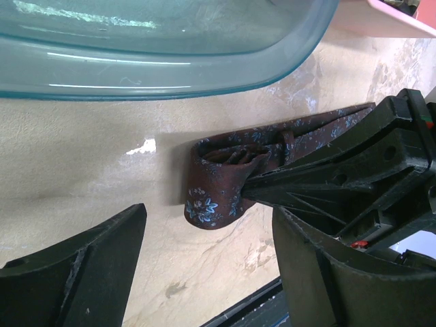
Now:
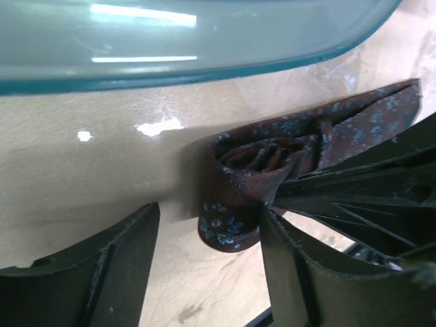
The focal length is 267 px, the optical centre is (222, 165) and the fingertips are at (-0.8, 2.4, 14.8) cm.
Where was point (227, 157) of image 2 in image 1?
[208, 156]
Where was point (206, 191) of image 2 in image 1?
[190, 179]
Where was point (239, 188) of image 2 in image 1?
[213, 175]
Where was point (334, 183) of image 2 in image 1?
[288, 177]
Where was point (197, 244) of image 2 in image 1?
[183, 228]
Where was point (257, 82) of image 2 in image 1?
[231, 101]
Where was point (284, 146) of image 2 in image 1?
[253, 151]
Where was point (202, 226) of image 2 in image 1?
[187, 208]
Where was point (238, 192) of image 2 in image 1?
[212, 178]
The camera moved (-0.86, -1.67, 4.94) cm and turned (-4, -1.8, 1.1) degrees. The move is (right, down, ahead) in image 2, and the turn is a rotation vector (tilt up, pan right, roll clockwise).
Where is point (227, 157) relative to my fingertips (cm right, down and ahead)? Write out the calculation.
Match in image 1: (208, 156)
Lens distortion: small
Corrected for the turn = (208, 156) rotated by (4, 1.8, -1.1) degrees = (216, 137)
Disparity in y = 137 − 157 = -20 px
Pixels from centre = 137 − 165 = -28 px
Depth = (focal length × move down − pixels from centre × move ahead) ÷ disparity = (267 × (-1.67) − (-28) × 4.94) ÷ (-20) = (-445.89 − (-138.32)) ÷ (-20) = -307.57 ÷ (-20) = 15.4 cm
Right of the camera = (x − centre x) × depth ÷ focal length = (227 − 222) × 15.4 ÷ 267 = 0.3 cm
Down from the camera = (y − centre y) × depth ÷ focal length = (157 − 165) × 15.4 ÷ 267 = -0.5 cm
Offset = (right, down, depth) − fingertips = (0.3, -0.5, 15.4) − (-0.8, 2.4, 14.8) = (1.1, -2.9, 0.6) cm
Between the fingers? no
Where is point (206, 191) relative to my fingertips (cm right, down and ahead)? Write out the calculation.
Match in image 1: (190, 179)
Lens distortion: small
Corrected for the turn = (190, 179) rotated by (4, 1.8, -1.1) degrees = (199, 161)
Disparity in y = 161 − 191 = -30 px
Pixels from centre = 161 − 165 = -4 px
Depth = (focal length × move down − pixels from centre × move ahead) ÷ disparity = (267 × (-1.67) − (-4) × 4.94) ÷ (-30) = (-445.89 − (-19.76)) ÷ (-30) = -426.13 ÷ (-30) = 14.2 cm
Right of the camera = (x − centre x) × depth ÷ focal length = (206 − 222) × 14.2 ÷ 267 = -0.9 cm
Down from the camera = (y − centre y) × depth ÷ focal length = (191 − 165) × 14.2 ÷ 267 = 1.4 cm
Offset = (right, down, depth) − fingertips = (-0.9, 1.4, 14.2) − (-0.8, 2.4, 14.8) = (-0.1, -1.0, -0.6) cm
Between the fingers? maybe
